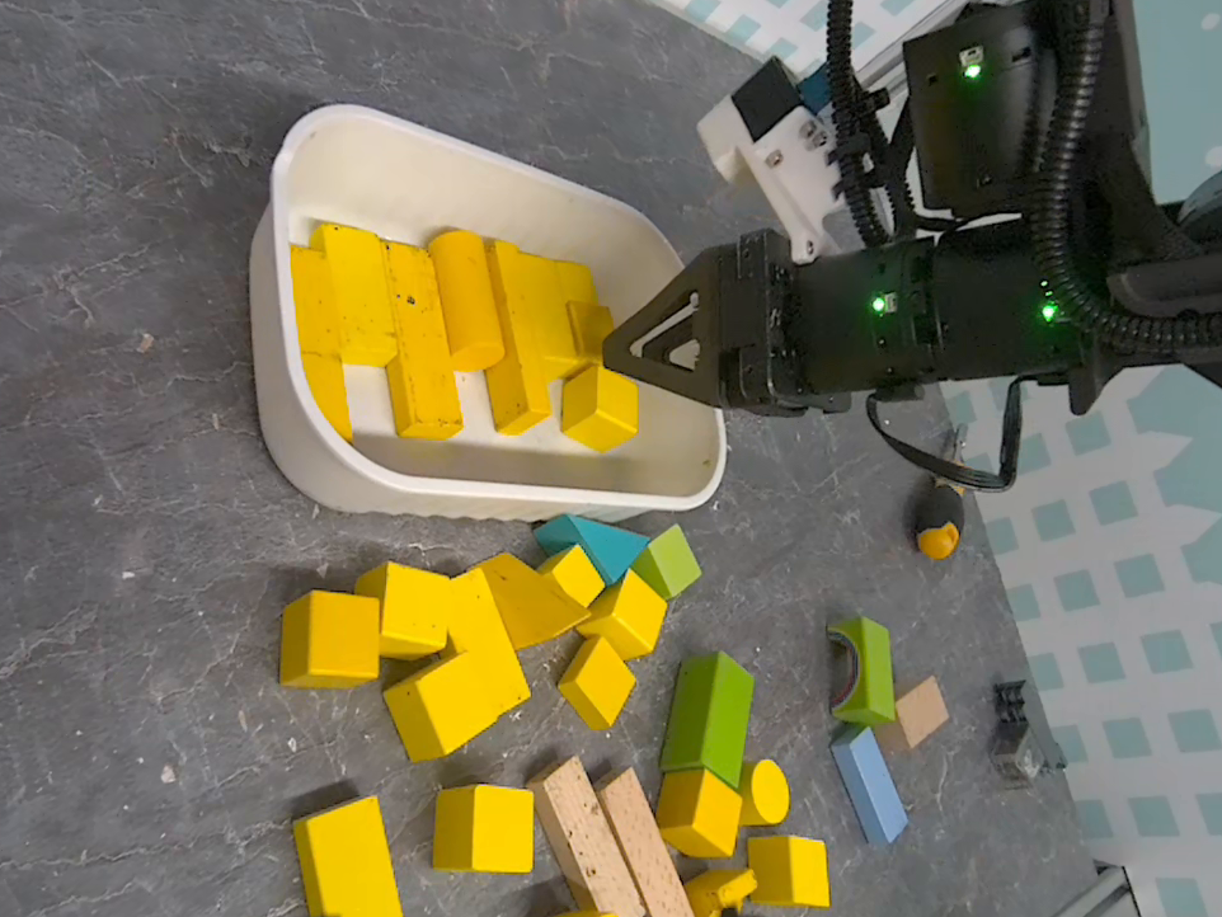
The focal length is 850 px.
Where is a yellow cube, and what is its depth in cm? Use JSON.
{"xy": [479, 813], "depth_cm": 33.5}
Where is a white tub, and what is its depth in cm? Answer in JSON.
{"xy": [377, 173], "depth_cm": 39.3}
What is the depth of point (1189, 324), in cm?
26.9
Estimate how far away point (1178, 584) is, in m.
0.692
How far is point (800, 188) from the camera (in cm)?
38.5
